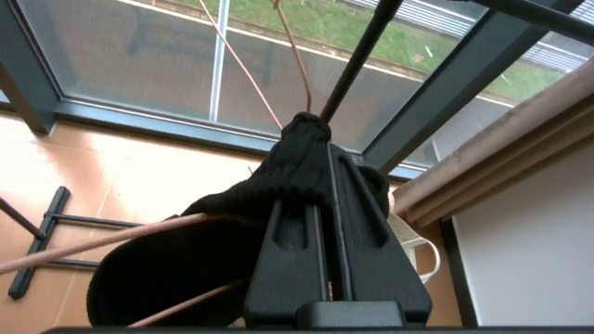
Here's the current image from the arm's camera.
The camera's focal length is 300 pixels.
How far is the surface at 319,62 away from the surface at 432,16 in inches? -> About 16 in.
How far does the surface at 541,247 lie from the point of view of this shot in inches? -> Roughly 45 in.
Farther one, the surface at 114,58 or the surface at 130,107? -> The surface at 130,107 sits farther back.
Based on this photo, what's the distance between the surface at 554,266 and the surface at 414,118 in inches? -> Close to 29 in.
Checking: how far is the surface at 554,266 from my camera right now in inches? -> The camera is 43 in from the surface at 554,266.
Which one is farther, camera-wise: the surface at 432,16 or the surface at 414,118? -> The surface at 414,118 sits farther back.
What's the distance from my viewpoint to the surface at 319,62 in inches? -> Looks like 44 in.
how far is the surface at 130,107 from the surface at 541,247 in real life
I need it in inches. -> Around 71 in.
